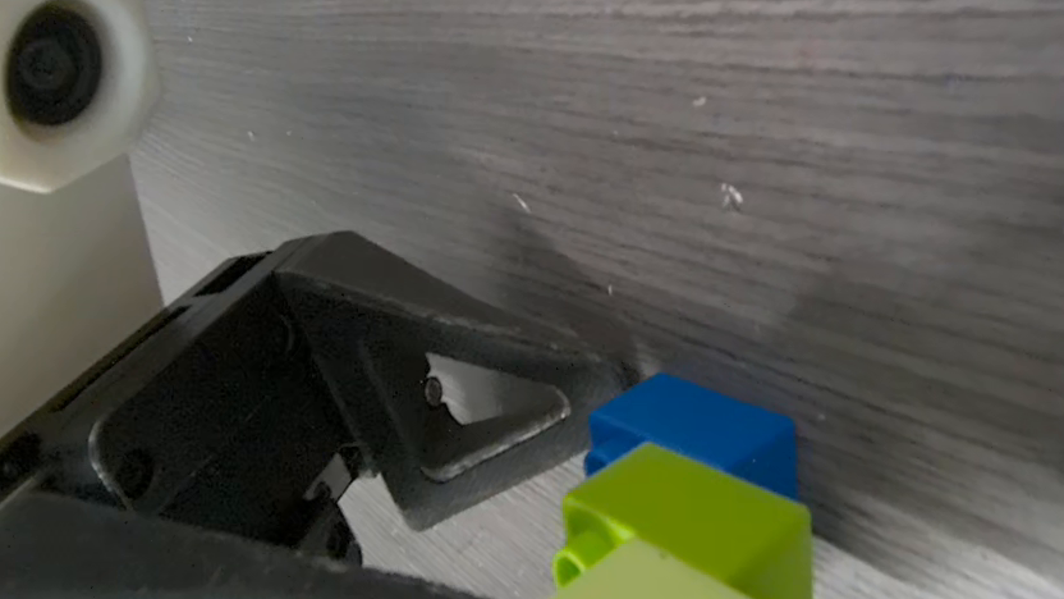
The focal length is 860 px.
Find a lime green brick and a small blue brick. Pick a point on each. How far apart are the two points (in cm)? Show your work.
Lime green brick: pixel (660, 501), depth ≈ 12.5 cm
Small blue brick: pixel (669, 410), depth ≈ 15.0 cm
Difference in the image plane ≈ 0.8 cm
Depth difference = 15.0 - 12.5 = 2.5 cm
Straight-line distance = √(difference in the image plane² + depth difference²) = √(0.8² + 2.5²) = 2.6 cm
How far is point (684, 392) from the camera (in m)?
0.15
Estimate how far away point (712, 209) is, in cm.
14.5
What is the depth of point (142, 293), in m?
0.18
